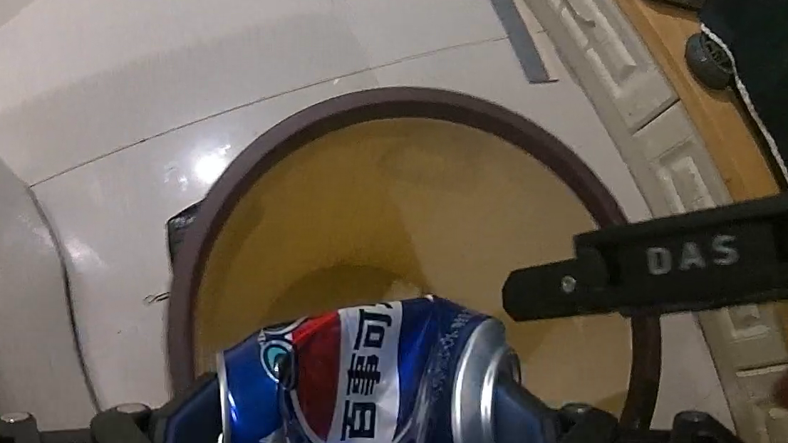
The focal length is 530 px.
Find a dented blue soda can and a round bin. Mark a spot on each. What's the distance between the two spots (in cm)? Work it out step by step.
Dented blue soda can: pixel (354, 416), depth ≈ 12.3 cm
Round bin: pixel (377, 194), depth ≈ 34.7 cm
Difference in the image plane ≈ 8.2 cm
Depth difference = 34.7 − 12.3 = 22.4 cm
Distance = √(difference in the image plane² + depth difference²) = √(8.2² + 22.4²) = 23.9 cm
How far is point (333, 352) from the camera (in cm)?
12.9
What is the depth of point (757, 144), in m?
0.686
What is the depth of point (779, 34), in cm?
55.9
